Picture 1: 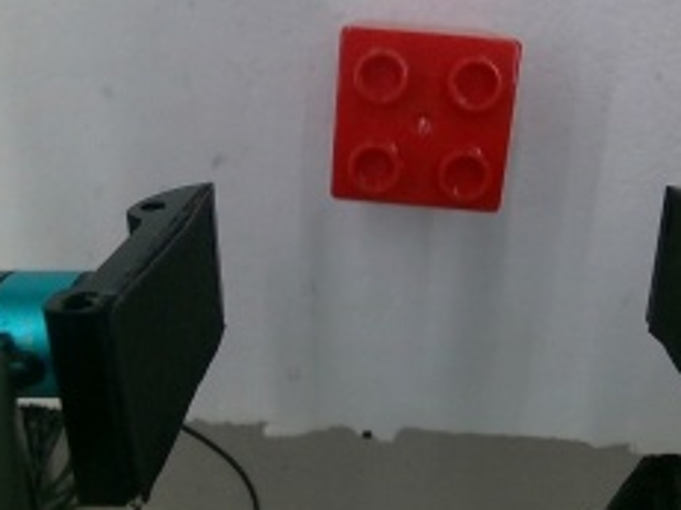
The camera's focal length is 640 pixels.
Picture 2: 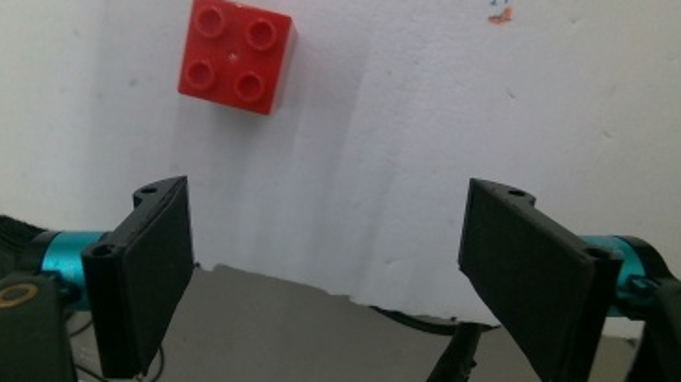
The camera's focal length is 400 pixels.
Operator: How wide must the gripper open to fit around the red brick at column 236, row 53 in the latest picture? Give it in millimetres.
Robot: 30
